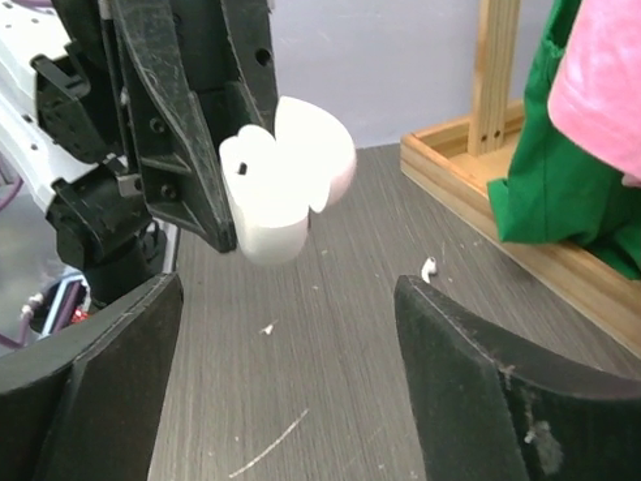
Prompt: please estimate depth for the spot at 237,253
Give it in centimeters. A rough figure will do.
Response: 58 centimeters or so.

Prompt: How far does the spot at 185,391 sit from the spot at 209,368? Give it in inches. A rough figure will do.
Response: That's roughly 1 inch.

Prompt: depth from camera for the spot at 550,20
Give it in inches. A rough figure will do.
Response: Its depth is about 14 inches.

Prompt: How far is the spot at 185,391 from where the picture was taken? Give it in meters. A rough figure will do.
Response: I'd say 0.44 meters.

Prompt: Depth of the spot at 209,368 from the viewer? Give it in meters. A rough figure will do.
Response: Roughly 0.46 meters.

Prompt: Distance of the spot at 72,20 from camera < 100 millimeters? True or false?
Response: false

